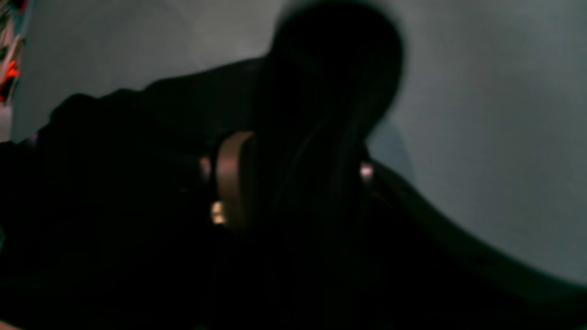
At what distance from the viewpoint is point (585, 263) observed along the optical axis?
0.095 m

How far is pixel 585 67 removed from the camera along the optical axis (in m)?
0.095
